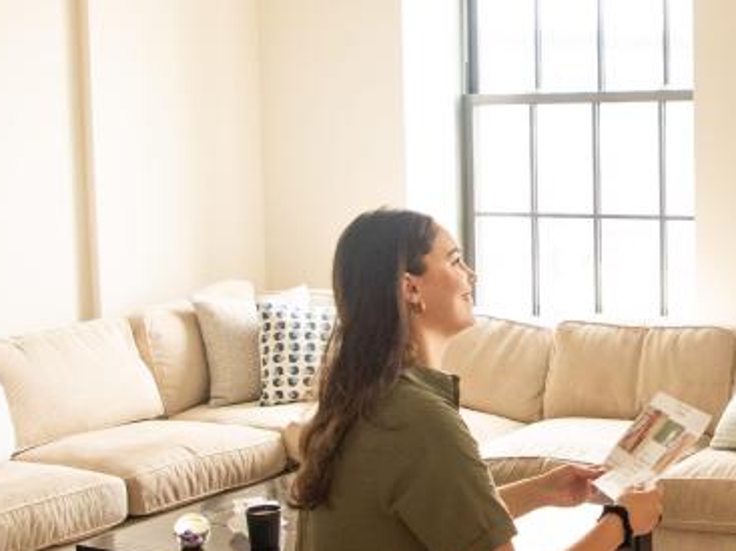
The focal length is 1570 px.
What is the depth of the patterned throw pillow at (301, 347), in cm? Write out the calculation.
Edges: (296, 289), (296, 403)
True span ≈ 41.7 cm
Apparent span = 403 - 289 = 114 px
Depth = focal length × true span / apparent span = 1570 × 41.7 / 114 = 574.3 cm
